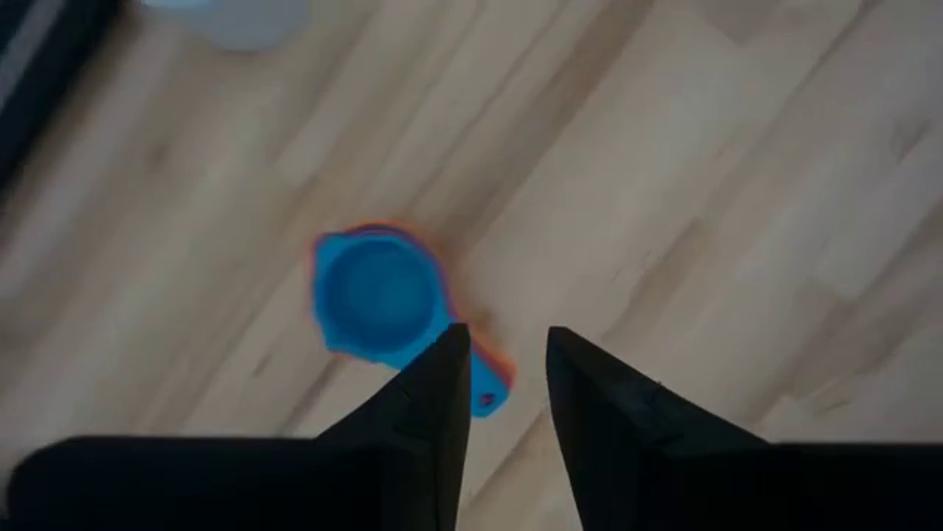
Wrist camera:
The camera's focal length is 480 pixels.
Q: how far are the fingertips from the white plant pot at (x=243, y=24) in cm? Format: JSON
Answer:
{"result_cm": 27.1}
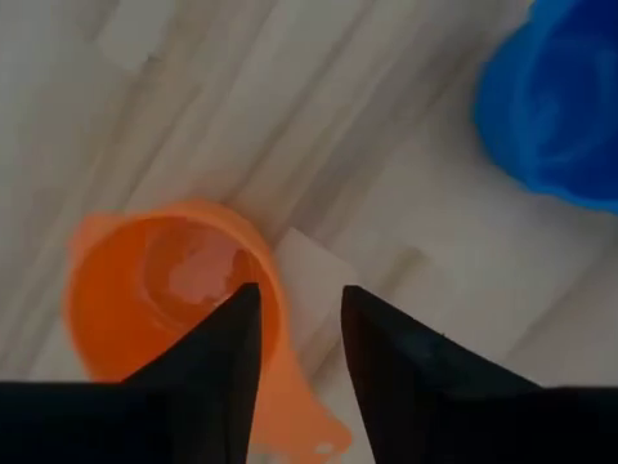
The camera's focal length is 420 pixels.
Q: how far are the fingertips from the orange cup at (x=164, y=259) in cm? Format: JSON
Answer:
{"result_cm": 11.4}
